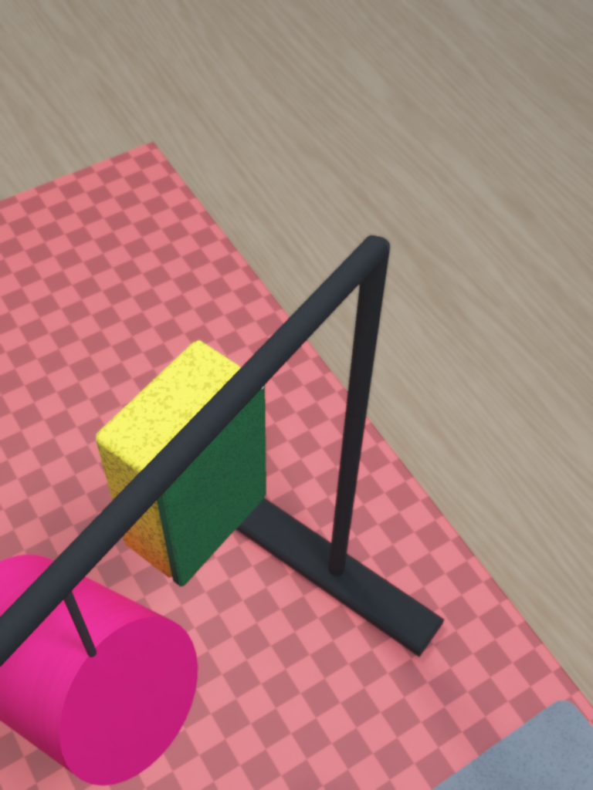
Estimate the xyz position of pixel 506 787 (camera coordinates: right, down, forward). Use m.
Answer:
(0.132, 0.247, 0.630)

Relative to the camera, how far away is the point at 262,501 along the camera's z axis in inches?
28.71

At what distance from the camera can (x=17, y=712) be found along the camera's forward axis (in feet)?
1.362

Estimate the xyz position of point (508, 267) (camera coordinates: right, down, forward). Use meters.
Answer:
(0.432, -0.260, 2.044)

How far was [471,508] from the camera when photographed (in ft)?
5.676

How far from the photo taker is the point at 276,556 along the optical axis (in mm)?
714

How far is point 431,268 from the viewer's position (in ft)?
6.687

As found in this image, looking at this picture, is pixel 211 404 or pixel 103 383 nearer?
pixel 211 404

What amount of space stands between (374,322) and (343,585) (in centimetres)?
28.3

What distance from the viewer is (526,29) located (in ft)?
8.154

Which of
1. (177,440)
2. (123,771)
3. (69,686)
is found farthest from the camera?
(123,771)

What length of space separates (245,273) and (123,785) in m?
0.429

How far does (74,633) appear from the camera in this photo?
410 millimetres

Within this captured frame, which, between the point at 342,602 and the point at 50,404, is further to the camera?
the point at 50,404

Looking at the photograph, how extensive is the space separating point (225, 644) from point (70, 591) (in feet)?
1.176

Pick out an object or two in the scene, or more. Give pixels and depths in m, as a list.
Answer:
- mug (100,693): 0.406 m

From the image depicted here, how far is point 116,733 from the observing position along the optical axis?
0.417 m

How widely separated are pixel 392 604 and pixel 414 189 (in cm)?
160.1
